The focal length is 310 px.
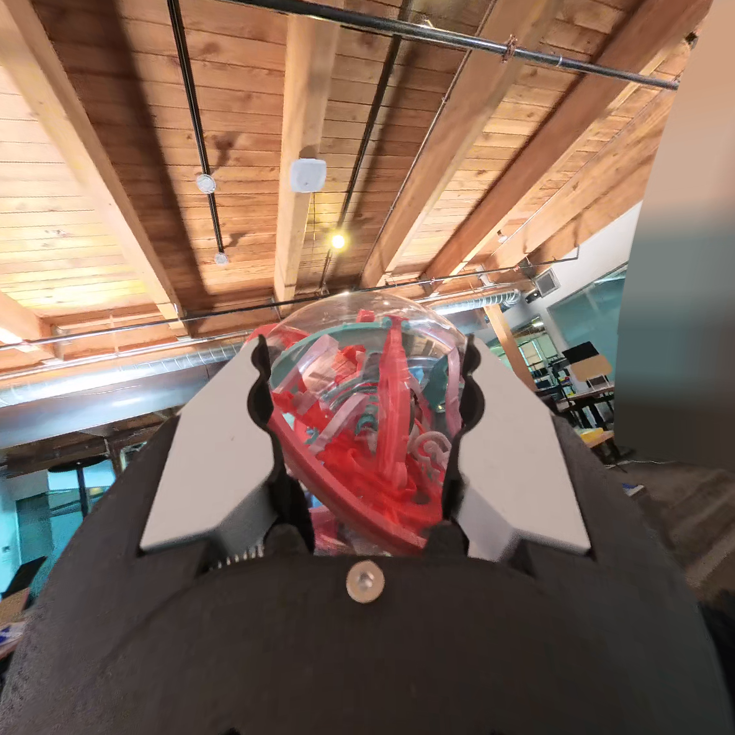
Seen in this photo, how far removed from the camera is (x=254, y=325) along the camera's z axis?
13.772 feet

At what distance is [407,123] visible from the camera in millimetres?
2484

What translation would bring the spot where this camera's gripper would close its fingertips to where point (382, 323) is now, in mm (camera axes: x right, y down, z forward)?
(8, -7, 8)

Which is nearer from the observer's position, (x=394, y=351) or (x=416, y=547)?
(x=416, y=547)

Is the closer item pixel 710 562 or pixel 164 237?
pixel 710 562

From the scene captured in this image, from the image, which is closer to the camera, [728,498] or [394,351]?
[394,351]

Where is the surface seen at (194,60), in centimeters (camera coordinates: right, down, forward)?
(-95.1, -168.8, 169.7)

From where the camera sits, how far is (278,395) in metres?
0.139

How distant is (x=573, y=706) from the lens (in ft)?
0.124

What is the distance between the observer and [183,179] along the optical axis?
2.302 metres

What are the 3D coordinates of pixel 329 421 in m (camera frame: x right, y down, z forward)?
(-0.017, 0.024, 0.137)

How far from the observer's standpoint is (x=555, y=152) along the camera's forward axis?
2929mm

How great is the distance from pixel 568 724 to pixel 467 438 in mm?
49

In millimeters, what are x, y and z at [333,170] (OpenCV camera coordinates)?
(-294, -1705, 2674)

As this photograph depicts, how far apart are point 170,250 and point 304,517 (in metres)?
3.517

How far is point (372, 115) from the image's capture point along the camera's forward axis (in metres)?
2.251

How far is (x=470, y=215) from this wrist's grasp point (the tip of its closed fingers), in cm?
455.1

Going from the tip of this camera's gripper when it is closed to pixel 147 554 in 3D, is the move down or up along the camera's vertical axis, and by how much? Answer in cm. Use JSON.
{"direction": "down", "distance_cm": 5.0}

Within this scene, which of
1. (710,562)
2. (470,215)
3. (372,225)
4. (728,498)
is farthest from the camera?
(470,215)

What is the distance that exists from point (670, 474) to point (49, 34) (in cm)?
523.0

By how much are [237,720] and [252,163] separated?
295.5cm

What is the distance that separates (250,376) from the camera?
0.103 metres

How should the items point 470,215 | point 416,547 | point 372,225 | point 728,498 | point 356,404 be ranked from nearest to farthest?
1. point 416,547
2. point 356,404
3. point 728,498
4. point 372,225
5. point 470,215

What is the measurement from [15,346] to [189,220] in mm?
1758

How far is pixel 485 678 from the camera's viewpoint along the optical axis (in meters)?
0.040

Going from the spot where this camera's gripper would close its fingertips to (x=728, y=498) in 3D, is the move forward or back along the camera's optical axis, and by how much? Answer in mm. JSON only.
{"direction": "forward", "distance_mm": 2090}

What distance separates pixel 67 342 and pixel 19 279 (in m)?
0.954
